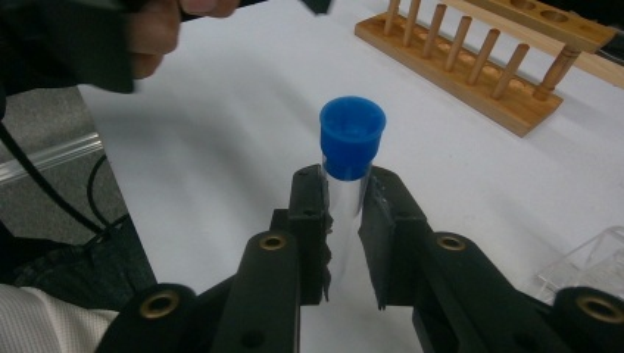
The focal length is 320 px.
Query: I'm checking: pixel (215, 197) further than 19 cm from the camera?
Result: Yes
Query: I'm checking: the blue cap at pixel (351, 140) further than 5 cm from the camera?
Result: Yes
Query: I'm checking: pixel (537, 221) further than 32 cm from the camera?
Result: No
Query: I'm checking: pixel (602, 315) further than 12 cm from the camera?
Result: No
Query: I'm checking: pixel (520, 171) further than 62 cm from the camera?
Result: No
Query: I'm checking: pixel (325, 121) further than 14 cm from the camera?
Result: No
